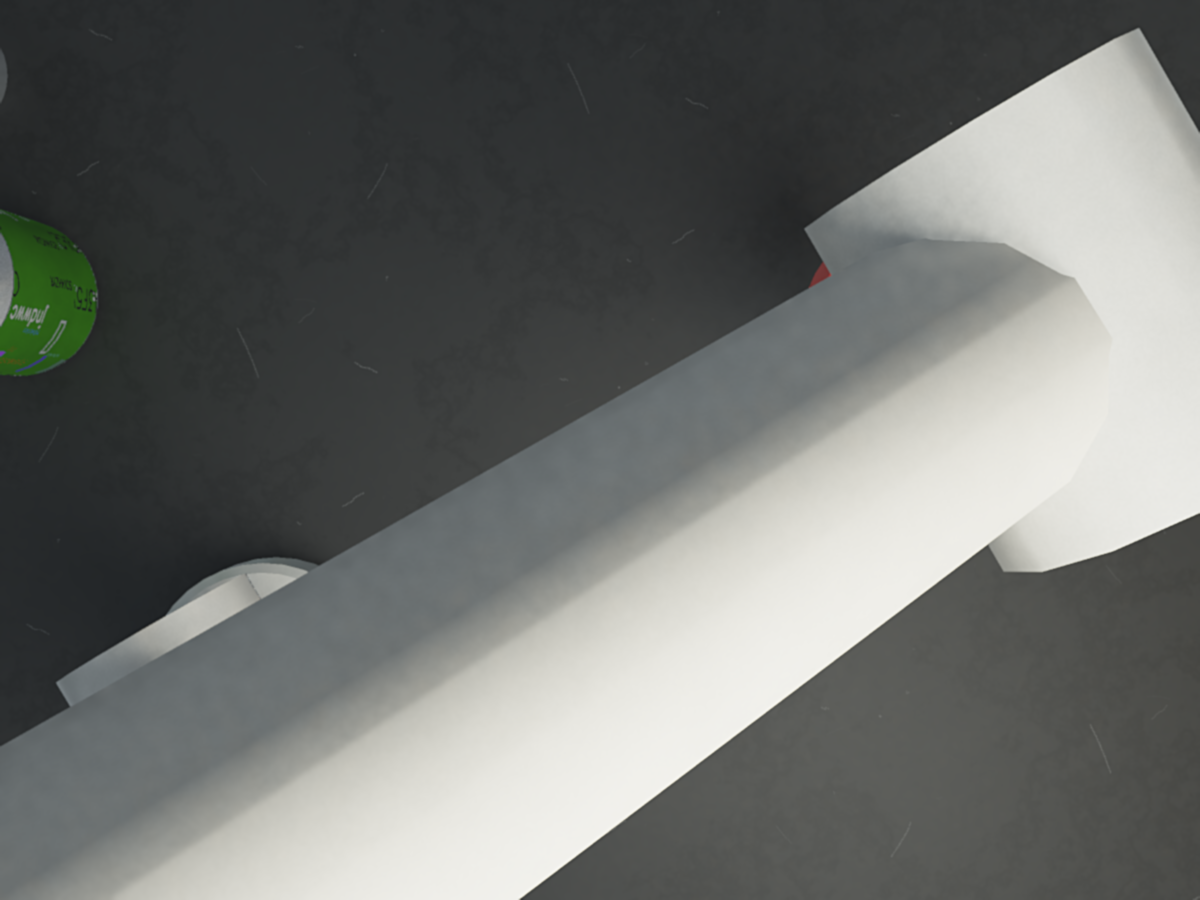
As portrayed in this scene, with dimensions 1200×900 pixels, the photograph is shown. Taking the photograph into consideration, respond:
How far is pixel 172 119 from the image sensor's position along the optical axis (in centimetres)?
70.9

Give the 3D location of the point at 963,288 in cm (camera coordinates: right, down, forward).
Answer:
(7.1, -3.1, 28.7)

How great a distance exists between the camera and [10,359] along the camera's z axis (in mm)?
646

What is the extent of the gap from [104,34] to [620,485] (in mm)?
560

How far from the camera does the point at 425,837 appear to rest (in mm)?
212

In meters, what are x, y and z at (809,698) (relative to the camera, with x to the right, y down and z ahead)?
(0.101, 0.120, 0.716)

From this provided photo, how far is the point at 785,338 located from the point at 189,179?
503mm

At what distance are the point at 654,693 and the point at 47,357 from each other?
525mm

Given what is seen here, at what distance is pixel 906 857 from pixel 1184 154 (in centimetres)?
49.0

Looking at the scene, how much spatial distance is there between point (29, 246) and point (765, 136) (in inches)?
13.31

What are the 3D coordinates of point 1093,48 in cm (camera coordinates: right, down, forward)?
(23.6, -19.2, 70.8)

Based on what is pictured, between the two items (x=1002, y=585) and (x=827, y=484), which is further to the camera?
(x=1002, y=585)

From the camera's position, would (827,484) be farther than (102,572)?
No

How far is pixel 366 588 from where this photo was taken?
229 mm

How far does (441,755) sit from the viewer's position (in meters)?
0.215

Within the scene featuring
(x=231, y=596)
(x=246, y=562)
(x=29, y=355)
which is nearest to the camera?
(x=231, y=596)

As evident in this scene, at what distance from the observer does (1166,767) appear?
0.717 meters

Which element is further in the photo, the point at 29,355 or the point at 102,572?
the point at 102,572

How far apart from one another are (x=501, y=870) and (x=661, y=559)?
54mm

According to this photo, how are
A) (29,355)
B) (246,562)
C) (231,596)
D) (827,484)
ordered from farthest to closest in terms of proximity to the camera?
(246,562) > (29,355) > (231,596) > (827,484)

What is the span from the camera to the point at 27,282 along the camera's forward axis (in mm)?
620

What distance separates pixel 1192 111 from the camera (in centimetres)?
70.9

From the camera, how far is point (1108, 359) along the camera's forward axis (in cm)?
29.5
